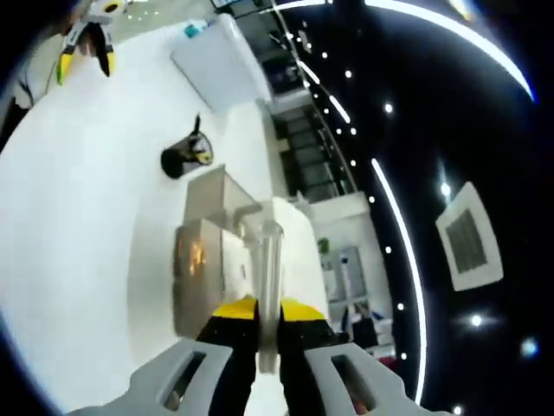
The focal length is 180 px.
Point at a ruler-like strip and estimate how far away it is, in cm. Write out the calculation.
Location: (268, 286)
Endpoints: (258, 296), (281, 297)
Apparent size = sqrt((281 - 258)^2 + (297 - 296)^2) = 23 px
Actual size ≈ 1.2 cm
Depth = focal length * actual size / apparent size = 180 * 1.2 / 23 = 9.4 cm
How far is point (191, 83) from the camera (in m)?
0.52
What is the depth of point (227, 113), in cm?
80.8
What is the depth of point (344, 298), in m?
4.29
